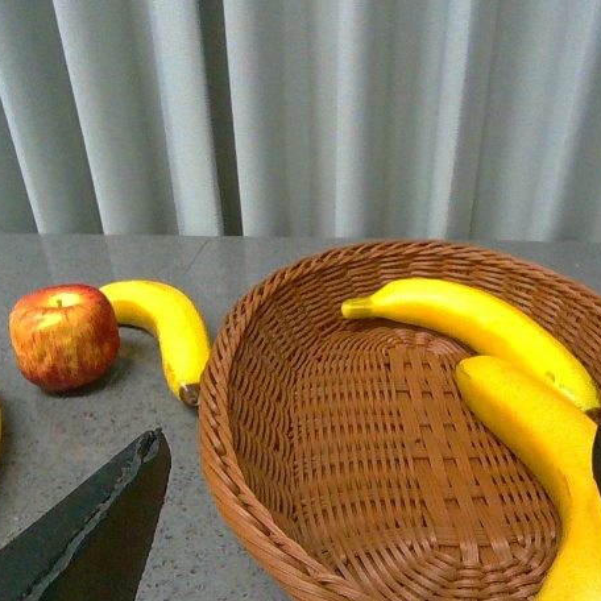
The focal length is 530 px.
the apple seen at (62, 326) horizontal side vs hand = Left
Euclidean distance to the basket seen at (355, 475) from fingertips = 7.6 inches
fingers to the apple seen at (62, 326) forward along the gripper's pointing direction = 8.5 inches
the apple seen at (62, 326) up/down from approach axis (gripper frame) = 4.0 inches down
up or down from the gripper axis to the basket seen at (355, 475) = Down
